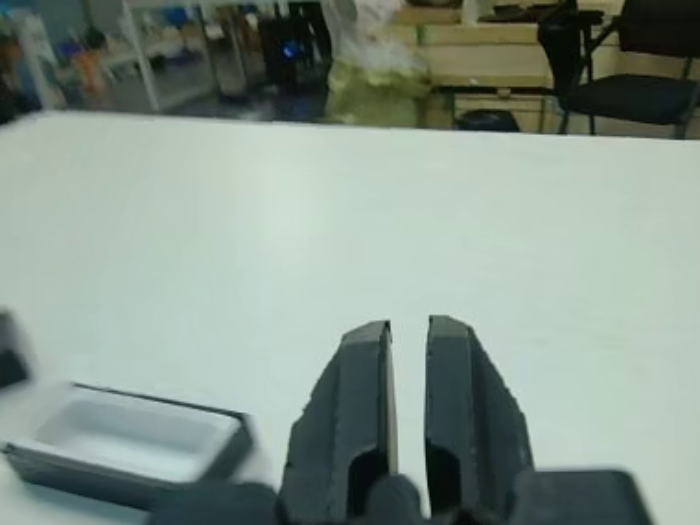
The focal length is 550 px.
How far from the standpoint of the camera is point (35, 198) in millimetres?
612

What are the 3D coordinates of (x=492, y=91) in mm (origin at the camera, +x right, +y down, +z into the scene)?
(623, -734, 2469)

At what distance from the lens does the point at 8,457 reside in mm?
253

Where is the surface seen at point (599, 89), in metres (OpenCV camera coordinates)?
(0.878, -0.605, 1.962)

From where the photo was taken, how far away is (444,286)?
37.6 centimetres

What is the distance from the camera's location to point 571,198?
482 mm

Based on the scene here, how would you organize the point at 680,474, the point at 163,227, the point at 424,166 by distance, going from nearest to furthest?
the point at 680,474
the point at 163,227
the point at 424,166

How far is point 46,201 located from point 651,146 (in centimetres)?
62.4

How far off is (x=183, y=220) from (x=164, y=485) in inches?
13.23

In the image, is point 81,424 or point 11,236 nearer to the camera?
point 81,424

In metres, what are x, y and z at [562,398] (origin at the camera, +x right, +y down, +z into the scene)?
(0.109, 0.069, 0.265)

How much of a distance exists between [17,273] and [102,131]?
41.5 centimetres

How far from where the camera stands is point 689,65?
6.937 ft

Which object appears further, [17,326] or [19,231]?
[19,231]

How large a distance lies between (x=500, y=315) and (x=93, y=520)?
244 mm

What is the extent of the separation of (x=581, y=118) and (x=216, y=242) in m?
2.175

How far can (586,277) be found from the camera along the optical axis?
36.5cm

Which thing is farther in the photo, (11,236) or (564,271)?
(11,236)

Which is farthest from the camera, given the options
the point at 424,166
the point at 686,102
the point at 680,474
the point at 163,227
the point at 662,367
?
the point at 686,102

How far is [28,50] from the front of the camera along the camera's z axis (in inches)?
143.43

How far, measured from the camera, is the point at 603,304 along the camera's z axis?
33.5 cm

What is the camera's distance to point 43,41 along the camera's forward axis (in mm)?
3780

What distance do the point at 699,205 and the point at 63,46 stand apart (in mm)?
4683
